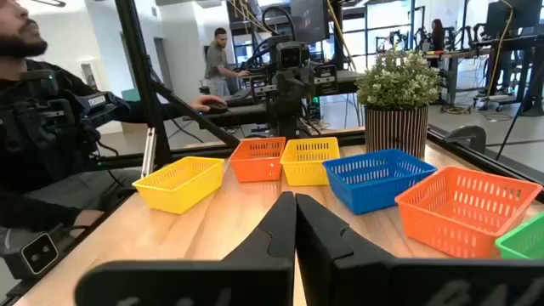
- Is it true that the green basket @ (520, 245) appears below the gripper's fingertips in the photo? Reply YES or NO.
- YES
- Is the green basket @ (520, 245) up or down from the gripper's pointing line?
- down
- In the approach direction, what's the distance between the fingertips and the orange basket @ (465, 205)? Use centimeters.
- 25.6 cm
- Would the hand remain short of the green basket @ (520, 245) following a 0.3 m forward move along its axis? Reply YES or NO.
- NO
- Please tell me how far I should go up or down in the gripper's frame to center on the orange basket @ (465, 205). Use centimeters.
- down by 15.4 cm
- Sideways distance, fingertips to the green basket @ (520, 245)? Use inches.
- right by 9.6 in
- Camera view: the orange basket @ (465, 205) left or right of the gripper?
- right
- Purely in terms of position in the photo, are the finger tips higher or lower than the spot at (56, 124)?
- lower
